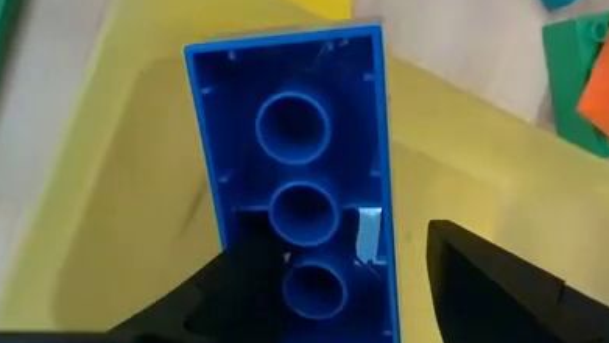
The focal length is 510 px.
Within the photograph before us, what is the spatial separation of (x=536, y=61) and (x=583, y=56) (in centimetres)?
1.9

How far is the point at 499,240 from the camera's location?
0.23m

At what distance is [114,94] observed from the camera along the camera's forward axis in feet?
0.56

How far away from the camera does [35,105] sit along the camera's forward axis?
0.16 meters

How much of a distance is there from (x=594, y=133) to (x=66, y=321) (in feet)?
0.74

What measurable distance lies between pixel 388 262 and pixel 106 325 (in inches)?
4.85

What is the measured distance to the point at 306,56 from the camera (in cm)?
8.7

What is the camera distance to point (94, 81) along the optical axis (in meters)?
0.17

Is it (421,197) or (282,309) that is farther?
(421,197)

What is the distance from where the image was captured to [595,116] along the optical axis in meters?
0.21

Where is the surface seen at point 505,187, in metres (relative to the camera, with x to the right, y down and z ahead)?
(0.091, 0.007, 0.230)

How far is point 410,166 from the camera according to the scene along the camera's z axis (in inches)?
8.33

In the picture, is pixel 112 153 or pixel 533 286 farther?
pixel 112 153

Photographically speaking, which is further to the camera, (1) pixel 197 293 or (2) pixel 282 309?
(2) pixel 282 309

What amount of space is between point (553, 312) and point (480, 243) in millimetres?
26

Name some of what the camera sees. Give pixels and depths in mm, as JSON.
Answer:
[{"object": "blue block", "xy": [301, 187], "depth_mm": 95}, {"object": "yellow tray", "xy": [108, 183], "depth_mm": 171}]

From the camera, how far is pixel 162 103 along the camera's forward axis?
0.18 m

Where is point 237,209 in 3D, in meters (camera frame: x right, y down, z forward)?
(-0.012, 0.007, 0.094)
